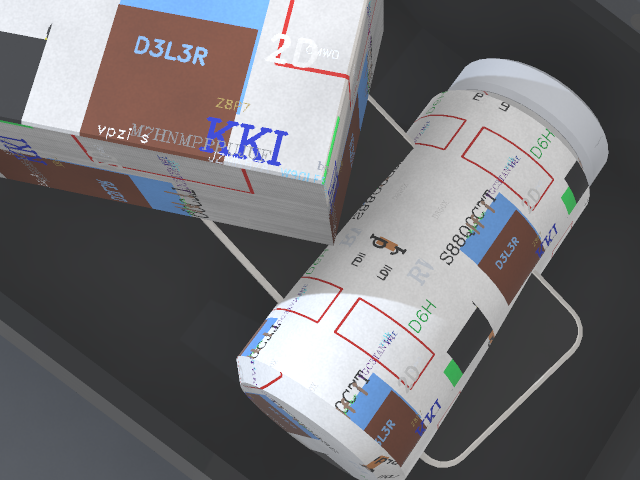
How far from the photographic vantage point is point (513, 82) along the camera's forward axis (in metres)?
0.341

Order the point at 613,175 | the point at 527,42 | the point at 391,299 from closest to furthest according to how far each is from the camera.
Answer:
the point at 391,299 < the point at 527,42 < the point at 613,175

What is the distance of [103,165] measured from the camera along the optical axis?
29.3 cm

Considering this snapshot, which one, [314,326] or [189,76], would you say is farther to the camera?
[314,326]

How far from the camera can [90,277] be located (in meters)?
0.360

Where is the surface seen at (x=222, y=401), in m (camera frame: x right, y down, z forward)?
(-0.034, 0.057, 0.358)

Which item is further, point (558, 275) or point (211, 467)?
point (558, 275)

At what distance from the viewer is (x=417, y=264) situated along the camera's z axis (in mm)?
314

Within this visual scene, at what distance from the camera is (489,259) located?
320 mm

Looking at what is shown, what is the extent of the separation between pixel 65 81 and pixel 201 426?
0.452 feet

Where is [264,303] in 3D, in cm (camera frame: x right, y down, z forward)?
(-2.0, 2.3, 36.9)

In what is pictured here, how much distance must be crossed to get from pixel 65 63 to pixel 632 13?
0.259 metres

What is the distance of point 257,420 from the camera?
359 mm

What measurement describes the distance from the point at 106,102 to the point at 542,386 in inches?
7.89

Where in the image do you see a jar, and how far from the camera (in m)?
(426, 270), 0.313 m

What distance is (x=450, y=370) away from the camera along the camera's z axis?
1.035ft

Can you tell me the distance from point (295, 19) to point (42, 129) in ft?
0.243

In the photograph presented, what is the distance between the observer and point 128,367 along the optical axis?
35.5 centimetres
